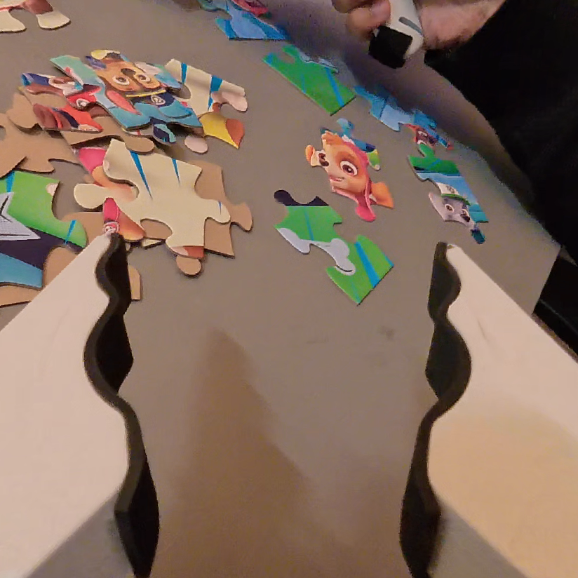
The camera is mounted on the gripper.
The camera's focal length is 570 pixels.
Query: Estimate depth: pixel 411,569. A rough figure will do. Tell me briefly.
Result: I'd say 20 centimeters.
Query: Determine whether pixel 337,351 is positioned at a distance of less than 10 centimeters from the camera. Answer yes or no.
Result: no
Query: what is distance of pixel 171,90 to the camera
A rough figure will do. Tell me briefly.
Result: 31 centimeters or so.
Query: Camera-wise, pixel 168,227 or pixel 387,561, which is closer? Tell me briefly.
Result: pixel 387,561
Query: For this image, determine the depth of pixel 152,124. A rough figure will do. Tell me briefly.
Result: 28 centimeters.
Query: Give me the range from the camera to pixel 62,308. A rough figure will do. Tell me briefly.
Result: Estimated at 11 centimeters.
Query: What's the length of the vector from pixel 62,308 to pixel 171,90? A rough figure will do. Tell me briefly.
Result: About 24 centimeters, straight-line.
